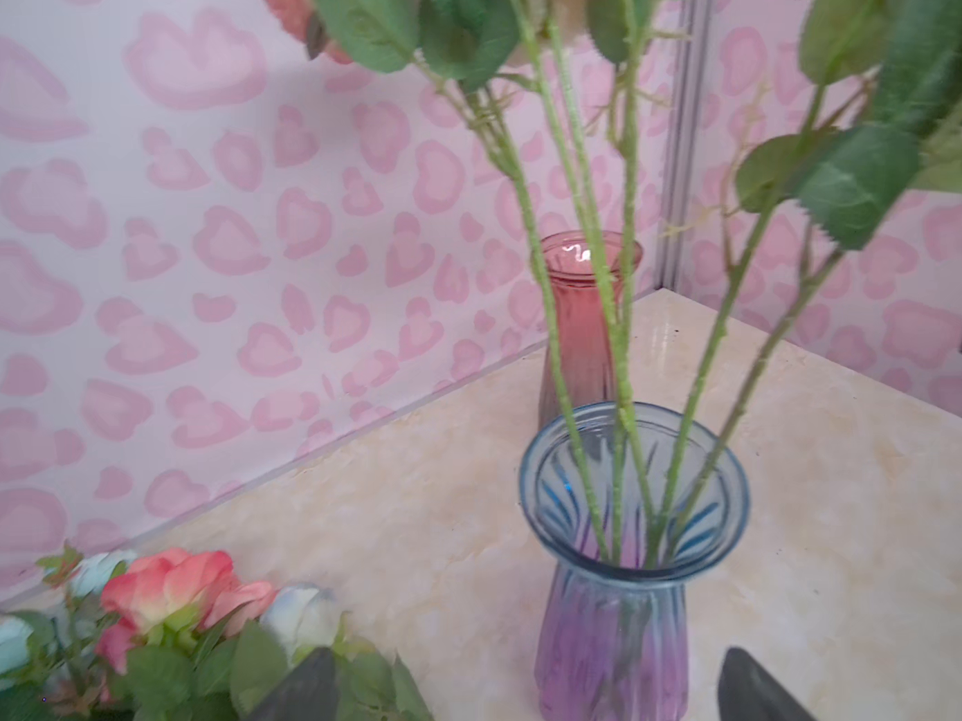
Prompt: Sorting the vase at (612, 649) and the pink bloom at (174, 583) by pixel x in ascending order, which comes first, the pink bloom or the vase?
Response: The pink bloom

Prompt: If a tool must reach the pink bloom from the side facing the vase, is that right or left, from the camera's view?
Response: Right

